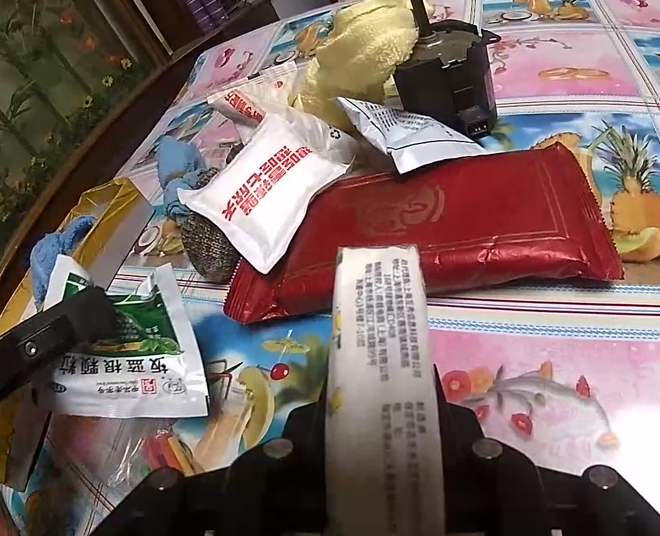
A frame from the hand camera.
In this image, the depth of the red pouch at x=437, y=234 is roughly 146 millimeters.
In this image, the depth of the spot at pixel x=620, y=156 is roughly 154 millimeters.
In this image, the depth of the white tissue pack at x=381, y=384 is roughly 71 millimeters.
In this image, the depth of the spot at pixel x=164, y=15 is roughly 1254 millimeters.
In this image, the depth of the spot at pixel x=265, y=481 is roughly 64 millimeters.
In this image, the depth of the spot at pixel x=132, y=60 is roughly 1144 millimeters.
